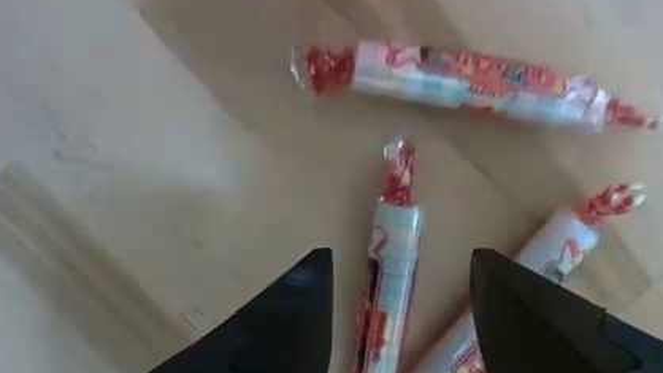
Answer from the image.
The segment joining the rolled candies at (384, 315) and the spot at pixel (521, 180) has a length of 5 centimetres.
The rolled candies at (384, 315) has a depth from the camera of 13 centimetres.
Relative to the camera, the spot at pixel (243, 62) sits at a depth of 13 centimetres.
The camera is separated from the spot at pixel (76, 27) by 12 centimetres.
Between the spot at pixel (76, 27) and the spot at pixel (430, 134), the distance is 9 centimetres.
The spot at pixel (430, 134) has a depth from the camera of 13 centimetres.
